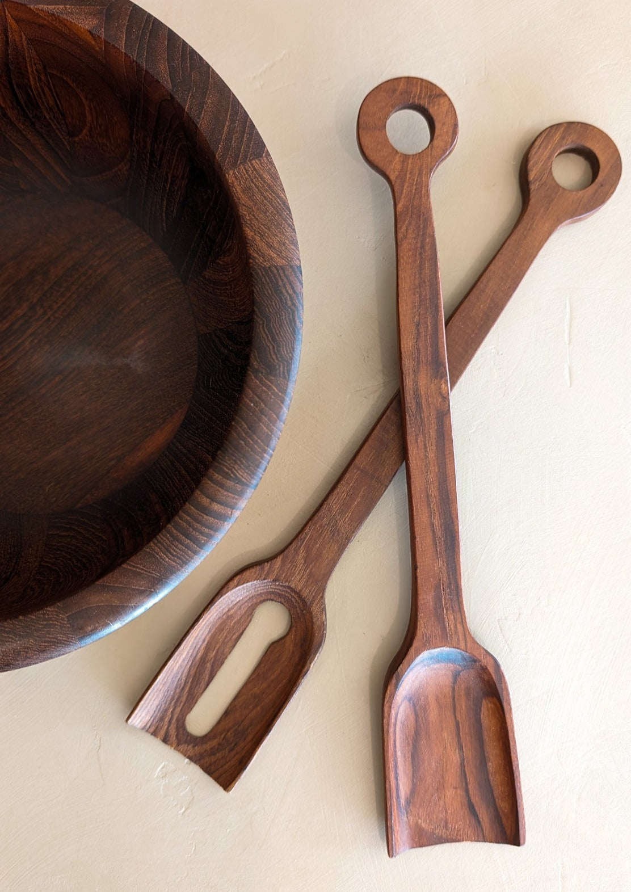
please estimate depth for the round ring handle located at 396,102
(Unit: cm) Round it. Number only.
42
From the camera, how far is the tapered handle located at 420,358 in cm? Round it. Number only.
41
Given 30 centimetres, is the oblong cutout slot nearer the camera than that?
No
